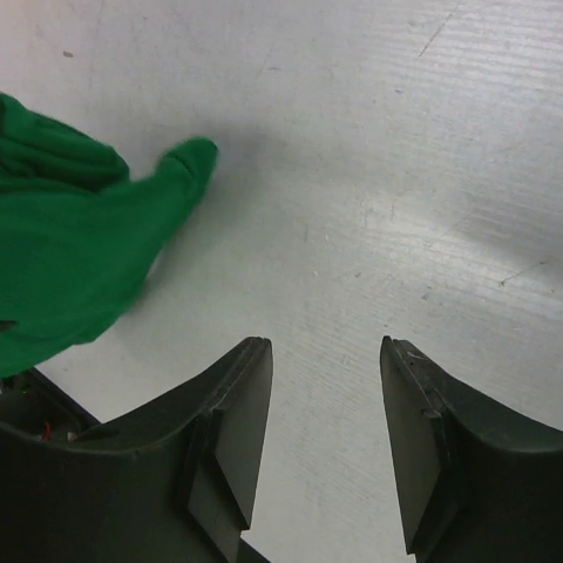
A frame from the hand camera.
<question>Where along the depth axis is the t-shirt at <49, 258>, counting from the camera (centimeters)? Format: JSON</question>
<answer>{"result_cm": 21.5}</answer>
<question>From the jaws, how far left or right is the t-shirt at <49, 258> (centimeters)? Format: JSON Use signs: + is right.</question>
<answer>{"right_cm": -12.8}</answer>
